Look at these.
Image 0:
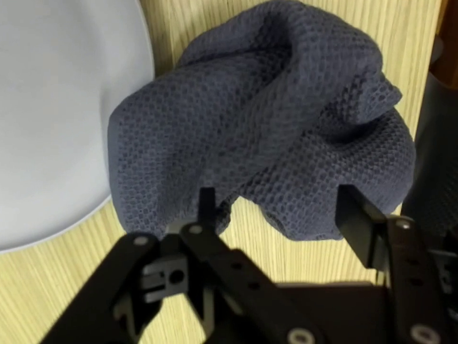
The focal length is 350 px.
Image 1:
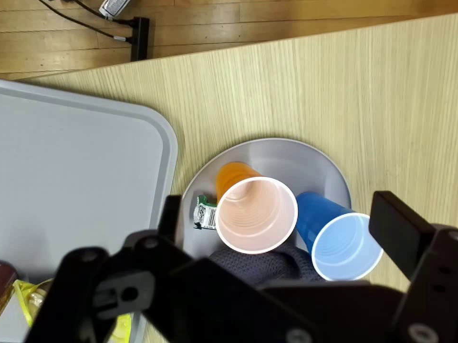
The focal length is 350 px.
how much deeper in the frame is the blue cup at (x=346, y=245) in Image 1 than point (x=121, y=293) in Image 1 About 37.6 cm.
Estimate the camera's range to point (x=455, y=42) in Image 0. About 98.8 cm.
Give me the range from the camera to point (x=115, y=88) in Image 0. About 23.0 cm.
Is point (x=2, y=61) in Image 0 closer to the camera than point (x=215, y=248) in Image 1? Yep.
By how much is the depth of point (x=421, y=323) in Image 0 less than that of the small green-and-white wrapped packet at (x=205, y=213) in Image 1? 41.1 cm.
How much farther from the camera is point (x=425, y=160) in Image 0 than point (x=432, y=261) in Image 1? 51.2 cm.
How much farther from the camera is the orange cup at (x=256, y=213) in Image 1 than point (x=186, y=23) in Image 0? 23.1 cm.
